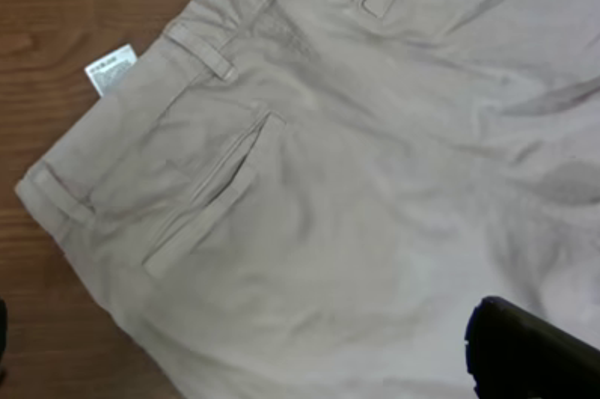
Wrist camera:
Splitting the photo into two halves along a vertical line through the gripper, is the small white tag at (113, 68) found in the right or left part? Return JSON.
=> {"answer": "left"}
If the small white tag at (113, 68) gets towed away from the middle of the image, which side goes last, right or left? Return JSON.
=> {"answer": "right"}
